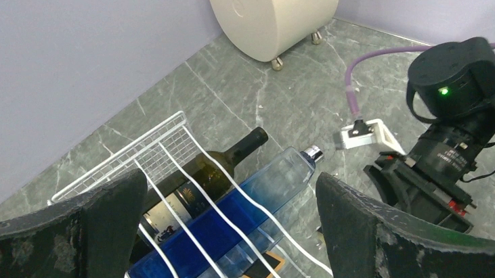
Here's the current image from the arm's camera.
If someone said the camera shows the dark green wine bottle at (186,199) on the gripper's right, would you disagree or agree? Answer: disagree
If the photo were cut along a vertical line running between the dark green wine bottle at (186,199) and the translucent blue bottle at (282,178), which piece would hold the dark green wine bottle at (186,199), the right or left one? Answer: left
